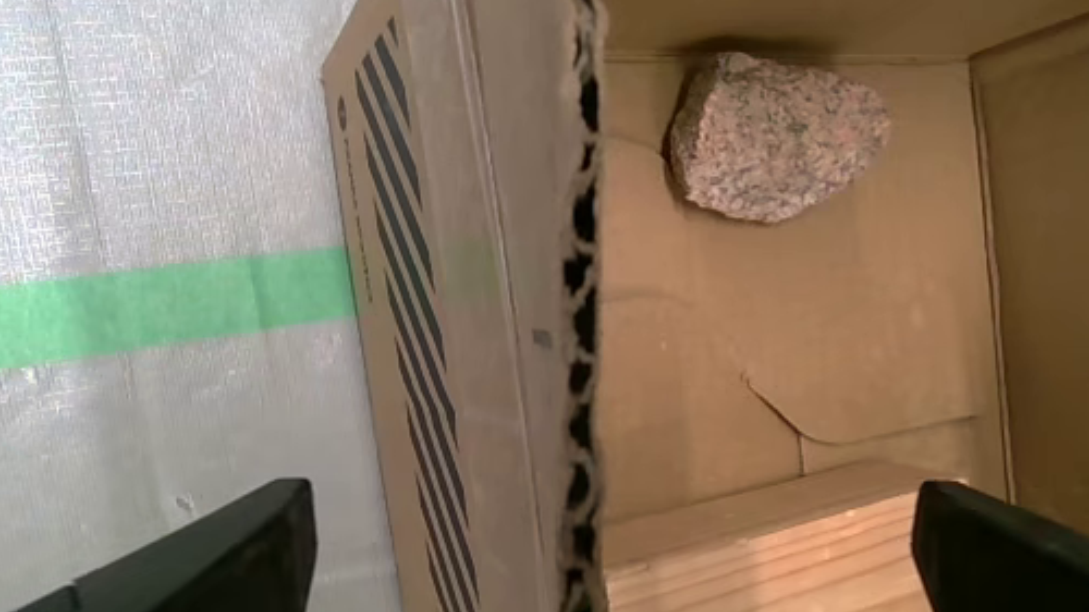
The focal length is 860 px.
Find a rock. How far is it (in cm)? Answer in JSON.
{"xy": [769, 138], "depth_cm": 24.6}
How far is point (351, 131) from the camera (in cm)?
20.2
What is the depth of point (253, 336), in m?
0.22
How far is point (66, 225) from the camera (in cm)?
20.1
